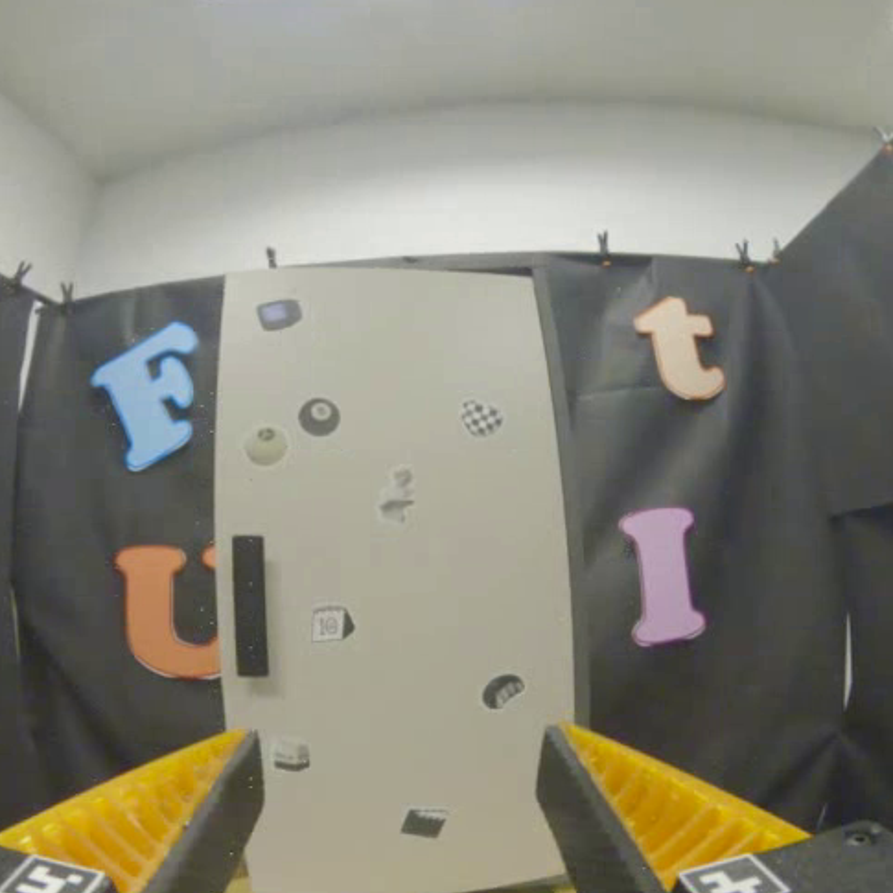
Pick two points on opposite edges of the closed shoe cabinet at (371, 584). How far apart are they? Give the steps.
Real size ≈ 37.8 cm
Edges: (217, 594), (570, 572)
Apparent size = √((570 - 217)² + (594 - 572)²) = 354 px
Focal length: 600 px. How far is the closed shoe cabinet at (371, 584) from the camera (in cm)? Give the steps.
Depth = focal length × real size / apparent size = 600 × 37.8 / 354 = 64.1 cm
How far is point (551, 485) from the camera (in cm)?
65.5
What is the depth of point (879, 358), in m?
0.856
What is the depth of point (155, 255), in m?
2.196
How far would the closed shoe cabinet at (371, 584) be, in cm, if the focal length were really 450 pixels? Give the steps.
Depth = focal length × real size / apparent size = 450 × 37.8 / 354 = 48.1 cm
